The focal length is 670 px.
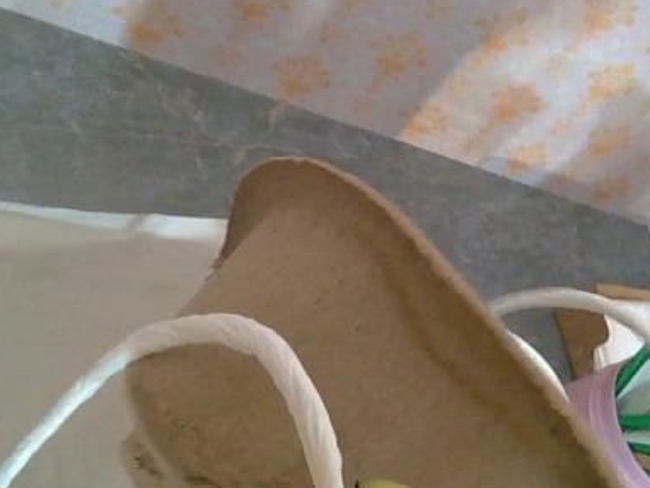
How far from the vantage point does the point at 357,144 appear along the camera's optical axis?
68.3 cm

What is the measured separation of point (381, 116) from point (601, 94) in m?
0.226

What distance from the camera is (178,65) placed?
2.018 feet

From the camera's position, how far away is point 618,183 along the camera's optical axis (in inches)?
32.16

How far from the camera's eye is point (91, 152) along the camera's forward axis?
52.1 centimetres

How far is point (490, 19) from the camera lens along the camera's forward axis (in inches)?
23.54

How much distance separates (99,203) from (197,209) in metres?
0.077

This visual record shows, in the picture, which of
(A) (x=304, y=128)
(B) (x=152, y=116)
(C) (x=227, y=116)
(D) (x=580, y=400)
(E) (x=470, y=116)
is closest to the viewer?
(D) (x=580, y=400)

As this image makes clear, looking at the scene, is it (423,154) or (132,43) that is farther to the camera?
(423,154)

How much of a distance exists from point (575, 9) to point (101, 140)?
0.421m

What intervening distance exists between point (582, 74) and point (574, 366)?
0.292m

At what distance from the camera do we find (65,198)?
491 millimetres

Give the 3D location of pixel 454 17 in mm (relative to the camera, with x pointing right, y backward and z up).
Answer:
(114, -594, 198)

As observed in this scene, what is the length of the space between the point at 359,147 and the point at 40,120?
30.3 centimetres

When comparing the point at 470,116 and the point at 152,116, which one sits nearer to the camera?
the point at 152,116

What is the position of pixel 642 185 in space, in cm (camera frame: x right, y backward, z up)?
(39.3, -82.4, 7.3)

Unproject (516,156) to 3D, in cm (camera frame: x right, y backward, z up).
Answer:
(21.6, -75.8, 9.9)

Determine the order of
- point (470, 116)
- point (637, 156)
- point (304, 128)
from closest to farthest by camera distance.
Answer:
point (304, 128) → point (470, 116) → point (637, 156)

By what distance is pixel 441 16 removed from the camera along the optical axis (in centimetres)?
59.1

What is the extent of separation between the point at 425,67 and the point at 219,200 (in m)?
0.239

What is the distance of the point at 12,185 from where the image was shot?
1.562 feet

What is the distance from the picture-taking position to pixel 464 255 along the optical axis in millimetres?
680

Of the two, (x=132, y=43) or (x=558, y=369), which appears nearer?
(x=132, y=43)
